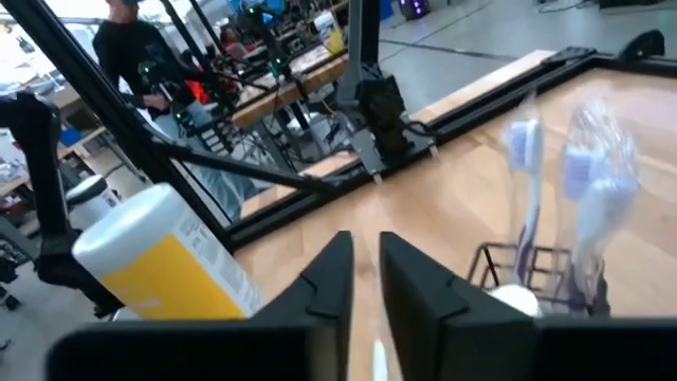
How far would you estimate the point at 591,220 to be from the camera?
0.140 m

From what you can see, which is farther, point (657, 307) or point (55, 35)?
point (55, 35)

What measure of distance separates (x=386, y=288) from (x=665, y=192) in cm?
38.6

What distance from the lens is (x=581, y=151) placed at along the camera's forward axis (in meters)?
0.145

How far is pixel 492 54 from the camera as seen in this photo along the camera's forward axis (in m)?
3.184

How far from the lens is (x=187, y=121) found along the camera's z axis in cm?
187.2

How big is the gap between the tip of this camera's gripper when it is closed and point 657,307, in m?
0.285

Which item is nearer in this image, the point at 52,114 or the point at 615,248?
the point at 615,248

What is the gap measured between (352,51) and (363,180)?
0.705 feet

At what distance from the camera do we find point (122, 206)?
14.27 inches

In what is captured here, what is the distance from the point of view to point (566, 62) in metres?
0.596

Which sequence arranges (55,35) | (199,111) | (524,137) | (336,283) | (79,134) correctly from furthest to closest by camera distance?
(79,134) → (199,111) → (55,35) → (524,137) → (336,283)

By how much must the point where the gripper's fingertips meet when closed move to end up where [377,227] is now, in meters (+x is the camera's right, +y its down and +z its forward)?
(0.047, 0.038, 0.388)

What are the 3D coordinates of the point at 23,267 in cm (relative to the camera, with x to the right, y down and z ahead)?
(-346.1, 87.6, 376.6)

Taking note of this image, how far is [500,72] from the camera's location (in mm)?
734

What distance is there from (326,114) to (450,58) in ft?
5.069

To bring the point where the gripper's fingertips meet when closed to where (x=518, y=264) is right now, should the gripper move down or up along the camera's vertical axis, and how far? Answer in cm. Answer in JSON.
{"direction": "down", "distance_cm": 3.2}

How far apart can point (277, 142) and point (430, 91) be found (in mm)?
1859

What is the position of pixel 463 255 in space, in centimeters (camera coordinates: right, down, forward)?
(14.1, 7.5, 38.2)

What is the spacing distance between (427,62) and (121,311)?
12.786ft

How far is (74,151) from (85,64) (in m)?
5.244

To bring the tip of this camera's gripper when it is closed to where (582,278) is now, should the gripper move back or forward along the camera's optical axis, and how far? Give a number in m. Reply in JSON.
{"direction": "forward", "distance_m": 0.058}

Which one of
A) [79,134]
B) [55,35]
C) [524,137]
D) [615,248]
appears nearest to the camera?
[524,137]

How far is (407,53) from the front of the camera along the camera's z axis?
459.1cm

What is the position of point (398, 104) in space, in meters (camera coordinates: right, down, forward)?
(0.100, -0.137, 0.560)

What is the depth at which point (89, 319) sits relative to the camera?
8.384 ft

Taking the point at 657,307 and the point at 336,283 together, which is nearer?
the point at 336,283
